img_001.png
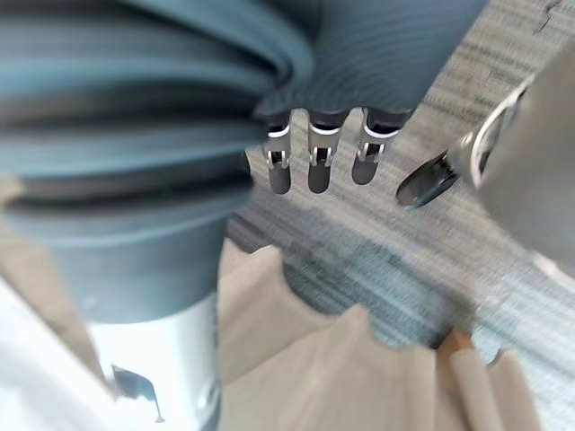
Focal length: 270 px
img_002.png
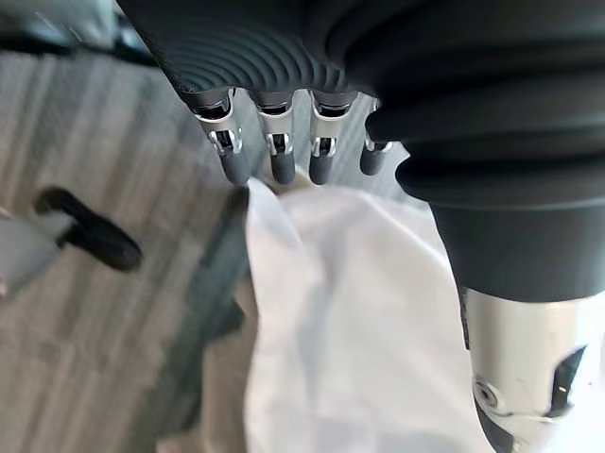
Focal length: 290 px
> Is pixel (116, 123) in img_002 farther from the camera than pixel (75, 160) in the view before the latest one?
yes
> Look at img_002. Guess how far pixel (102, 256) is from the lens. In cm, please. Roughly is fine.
55 centimetres
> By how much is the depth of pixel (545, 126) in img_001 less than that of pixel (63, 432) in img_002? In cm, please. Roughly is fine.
52 centimetres
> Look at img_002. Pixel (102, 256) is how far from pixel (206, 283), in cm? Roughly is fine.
20 centimetres
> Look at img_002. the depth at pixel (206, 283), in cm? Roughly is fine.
63 centimetres
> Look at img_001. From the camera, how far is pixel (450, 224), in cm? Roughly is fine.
55 centimetres
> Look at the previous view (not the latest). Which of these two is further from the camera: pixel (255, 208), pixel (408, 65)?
pixel (255, 208)
